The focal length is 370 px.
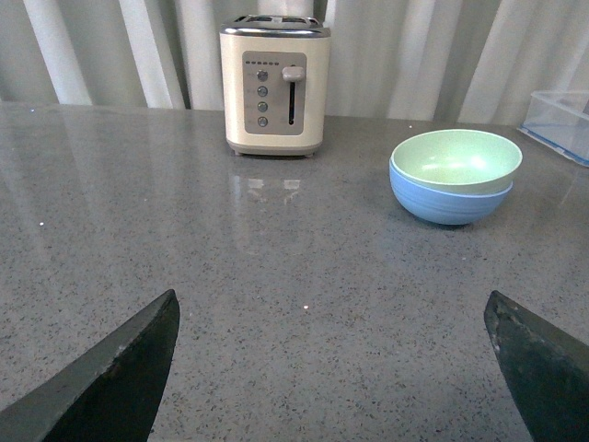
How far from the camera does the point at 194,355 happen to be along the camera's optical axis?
0.849 feet

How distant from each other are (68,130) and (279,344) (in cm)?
60.2

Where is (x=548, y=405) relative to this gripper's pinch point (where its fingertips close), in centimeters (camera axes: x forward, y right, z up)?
(-2.3, 4.6, -1.7)

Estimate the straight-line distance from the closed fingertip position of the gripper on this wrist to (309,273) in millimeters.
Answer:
241

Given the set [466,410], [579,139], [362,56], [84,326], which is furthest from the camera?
[362,56]

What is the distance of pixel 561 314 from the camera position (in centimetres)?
31.0

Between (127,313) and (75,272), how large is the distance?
8.0 centimetres

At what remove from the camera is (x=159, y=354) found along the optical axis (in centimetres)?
8.7

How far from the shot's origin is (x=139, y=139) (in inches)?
24.48

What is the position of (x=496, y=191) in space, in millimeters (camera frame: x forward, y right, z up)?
(371, 206, 35)

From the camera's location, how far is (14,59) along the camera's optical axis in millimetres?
746

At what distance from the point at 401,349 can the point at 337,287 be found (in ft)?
0.256

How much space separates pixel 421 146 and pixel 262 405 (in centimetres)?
36.0

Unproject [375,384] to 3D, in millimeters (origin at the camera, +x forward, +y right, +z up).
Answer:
(246, 54, -106)

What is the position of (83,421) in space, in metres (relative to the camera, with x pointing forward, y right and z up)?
(0.062, -0.036, -0.033)

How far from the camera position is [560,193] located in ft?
1.669

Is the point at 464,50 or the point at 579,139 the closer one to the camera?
the point at 579,139

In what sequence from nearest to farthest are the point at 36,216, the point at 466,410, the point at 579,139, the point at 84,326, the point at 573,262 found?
1. the point at 466,410
2. the point at 84,326
3. the point at 573,262
4. the point at 36,216
5. the point at 579,139

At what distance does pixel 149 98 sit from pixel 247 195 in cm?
46.7

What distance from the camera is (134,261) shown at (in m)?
0.344

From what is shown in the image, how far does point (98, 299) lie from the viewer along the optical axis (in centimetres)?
30.1

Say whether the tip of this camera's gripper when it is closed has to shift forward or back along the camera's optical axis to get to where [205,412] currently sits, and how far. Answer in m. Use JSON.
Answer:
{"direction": "forward", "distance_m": 0.123}

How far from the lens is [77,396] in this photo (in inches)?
2.46

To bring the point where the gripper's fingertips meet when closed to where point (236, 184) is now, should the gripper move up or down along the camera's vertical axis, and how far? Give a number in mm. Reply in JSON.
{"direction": "up", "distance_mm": 77}

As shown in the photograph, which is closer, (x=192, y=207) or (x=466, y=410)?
(x=466, y=410)

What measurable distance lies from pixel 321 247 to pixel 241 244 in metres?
0.082

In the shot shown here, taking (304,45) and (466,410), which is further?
(304,45)
